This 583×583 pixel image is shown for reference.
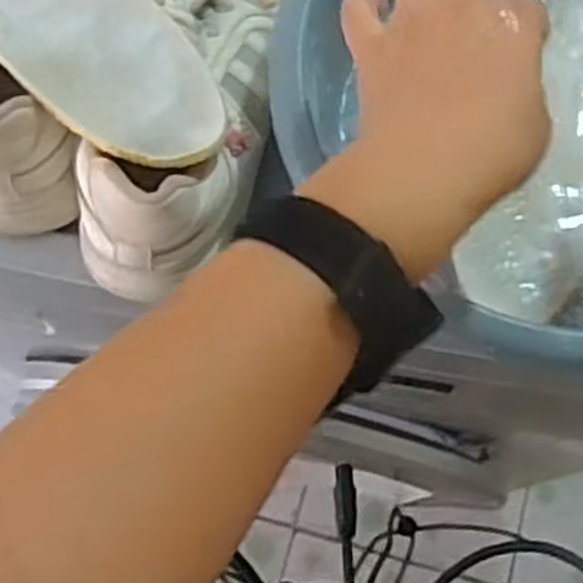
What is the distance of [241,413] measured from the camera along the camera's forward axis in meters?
0.267

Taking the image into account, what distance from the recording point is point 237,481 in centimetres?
26.9

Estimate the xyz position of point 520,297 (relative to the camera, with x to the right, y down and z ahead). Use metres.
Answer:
(0.123, 0.003, 0.482)

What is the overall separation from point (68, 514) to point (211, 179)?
0.255 meters

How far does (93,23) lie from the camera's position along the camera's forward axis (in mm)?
482

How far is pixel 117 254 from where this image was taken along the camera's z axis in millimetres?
480

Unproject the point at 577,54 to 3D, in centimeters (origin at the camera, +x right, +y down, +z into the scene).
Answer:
(17.1, -14.1, 51.5)

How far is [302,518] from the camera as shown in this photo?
1.319 meters

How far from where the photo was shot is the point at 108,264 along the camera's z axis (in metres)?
0.492

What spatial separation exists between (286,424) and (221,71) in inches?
10.82

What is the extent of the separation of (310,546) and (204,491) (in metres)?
1.088

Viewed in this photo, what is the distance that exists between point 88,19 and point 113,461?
307mm

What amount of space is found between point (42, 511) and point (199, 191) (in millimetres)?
248

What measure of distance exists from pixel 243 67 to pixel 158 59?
0.165 feet

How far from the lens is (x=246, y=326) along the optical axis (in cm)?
26.8

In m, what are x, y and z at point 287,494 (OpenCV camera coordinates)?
(0.000, 0.273, 1.317)

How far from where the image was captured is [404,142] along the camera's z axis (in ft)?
0.978

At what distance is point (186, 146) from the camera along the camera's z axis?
0.452m
